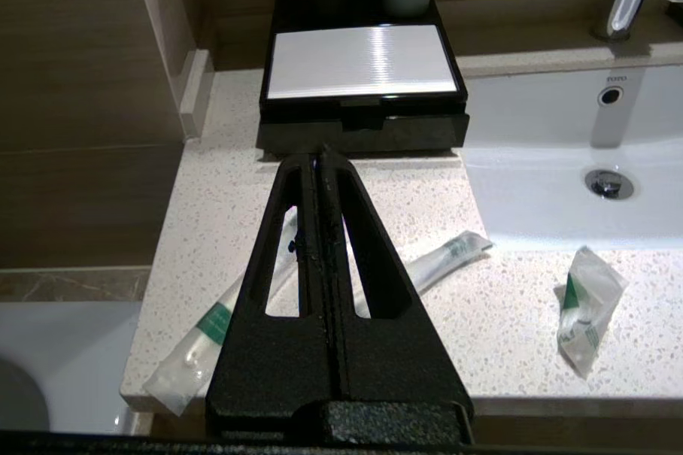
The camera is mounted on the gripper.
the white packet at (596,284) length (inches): 3.1
